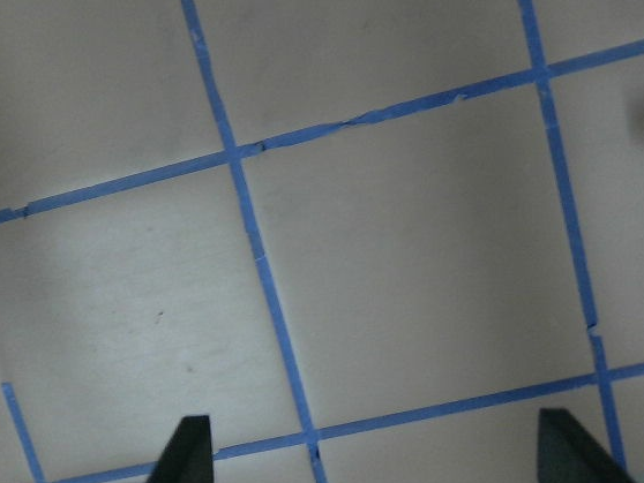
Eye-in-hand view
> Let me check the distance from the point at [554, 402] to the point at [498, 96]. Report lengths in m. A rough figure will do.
0.25 m
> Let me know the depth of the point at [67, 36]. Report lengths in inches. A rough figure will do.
16 in
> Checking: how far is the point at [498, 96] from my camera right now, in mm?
395 mm
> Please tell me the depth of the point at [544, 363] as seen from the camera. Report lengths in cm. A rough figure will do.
42 cm
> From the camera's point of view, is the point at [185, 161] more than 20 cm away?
yes
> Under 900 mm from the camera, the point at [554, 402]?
yes
